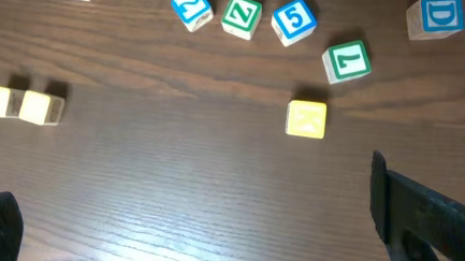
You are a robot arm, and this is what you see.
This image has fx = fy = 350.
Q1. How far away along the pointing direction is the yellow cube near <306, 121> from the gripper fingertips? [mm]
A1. It's 192 mm.

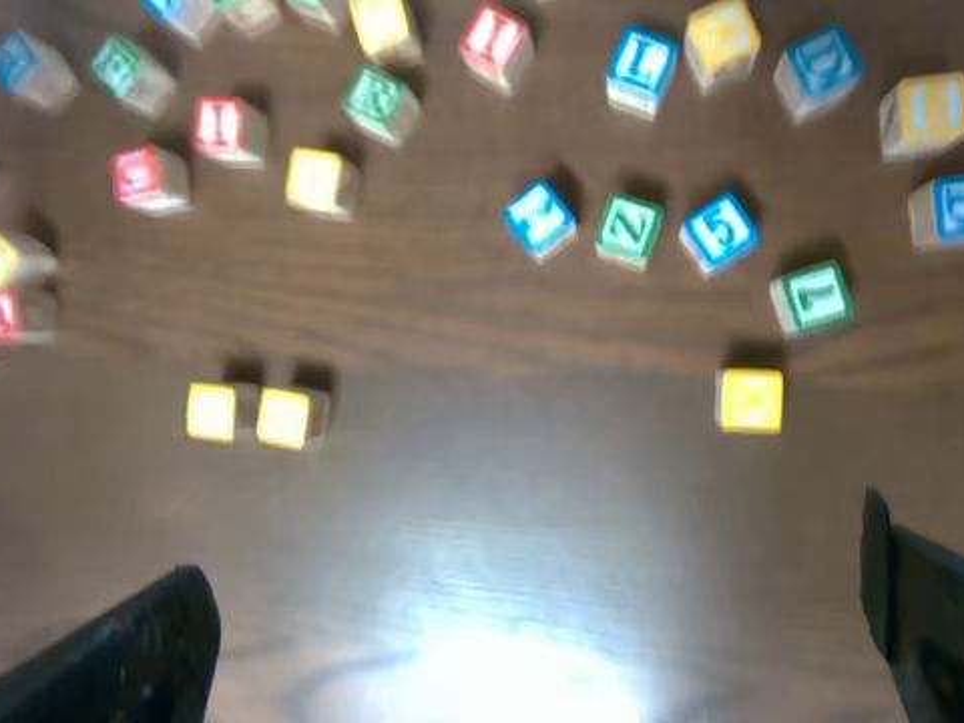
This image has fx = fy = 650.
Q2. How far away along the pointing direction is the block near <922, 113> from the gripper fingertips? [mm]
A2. It's 281 mm.

